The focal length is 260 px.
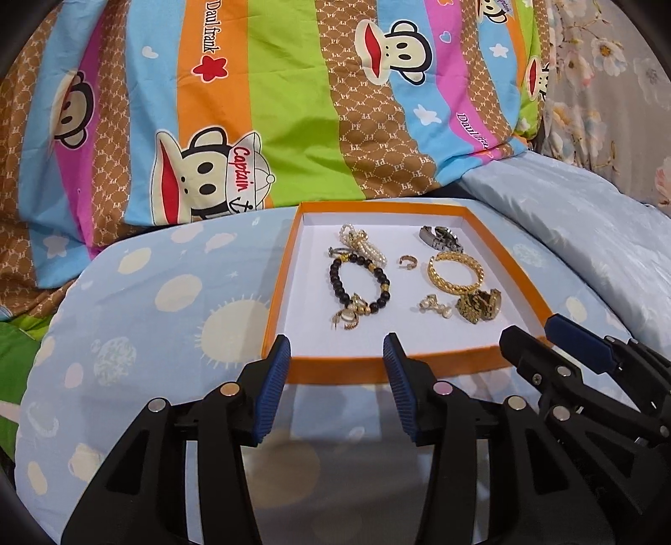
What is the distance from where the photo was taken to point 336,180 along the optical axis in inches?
16.47

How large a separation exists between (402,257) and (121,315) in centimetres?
28.5

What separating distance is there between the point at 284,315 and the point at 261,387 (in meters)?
0.111

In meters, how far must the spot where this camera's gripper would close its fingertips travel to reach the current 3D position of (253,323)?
0.083

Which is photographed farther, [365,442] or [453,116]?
[453,116]

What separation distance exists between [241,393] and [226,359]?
3.92 inches

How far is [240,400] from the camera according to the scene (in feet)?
0.235

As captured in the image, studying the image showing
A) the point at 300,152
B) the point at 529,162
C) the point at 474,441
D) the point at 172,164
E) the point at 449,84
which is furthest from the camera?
the point at 529,162

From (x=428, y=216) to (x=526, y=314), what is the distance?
0.553 feet

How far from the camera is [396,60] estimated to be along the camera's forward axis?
415 millimetres

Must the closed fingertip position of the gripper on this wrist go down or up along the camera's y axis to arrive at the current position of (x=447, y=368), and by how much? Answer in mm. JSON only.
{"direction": "down", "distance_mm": 24}

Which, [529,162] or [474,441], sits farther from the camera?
[529,162]

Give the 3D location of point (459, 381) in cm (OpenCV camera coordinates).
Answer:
(8.1, 7.2, 14.4)

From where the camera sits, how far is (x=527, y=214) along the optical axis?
293 mm

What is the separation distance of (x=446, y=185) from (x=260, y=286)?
37.0 centimetres

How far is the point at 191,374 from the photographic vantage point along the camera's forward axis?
0.147m

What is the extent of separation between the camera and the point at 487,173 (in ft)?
1.282

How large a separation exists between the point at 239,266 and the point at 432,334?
7.26 inches

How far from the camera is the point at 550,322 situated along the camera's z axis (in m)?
0.119

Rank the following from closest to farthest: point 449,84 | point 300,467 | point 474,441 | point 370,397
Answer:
point 474,441 → point 300,467 → point 370,397 → point 449,84

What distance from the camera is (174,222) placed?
354 millimetres

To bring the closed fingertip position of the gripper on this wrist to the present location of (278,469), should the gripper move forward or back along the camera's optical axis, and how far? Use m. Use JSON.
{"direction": "back", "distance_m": 0.026}

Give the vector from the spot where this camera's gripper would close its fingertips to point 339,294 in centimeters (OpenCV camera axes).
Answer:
(0.4, -1.7, 7.6)

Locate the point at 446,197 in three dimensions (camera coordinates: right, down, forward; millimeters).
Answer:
(204, -136, 426)

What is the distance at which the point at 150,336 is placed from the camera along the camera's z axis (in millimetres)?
169

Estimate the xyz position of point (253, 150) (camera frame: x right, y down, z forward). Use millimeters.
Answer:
(-134, -200, 376)

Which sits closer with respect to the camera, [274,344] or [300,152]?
[274,344]
